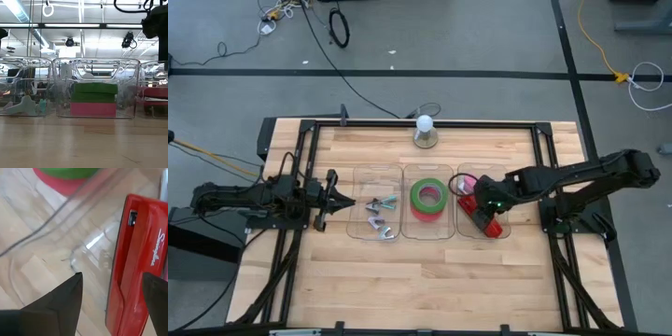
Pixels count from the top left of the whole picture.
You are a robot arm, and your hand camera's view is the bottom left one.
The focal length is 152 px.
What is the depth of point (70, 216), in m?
0.235
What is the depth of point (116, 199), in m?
0.220
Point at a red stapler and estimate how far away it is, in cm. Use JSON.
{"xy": [138, 261], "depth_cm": 15.4}
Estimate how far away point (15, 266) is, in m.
0.261
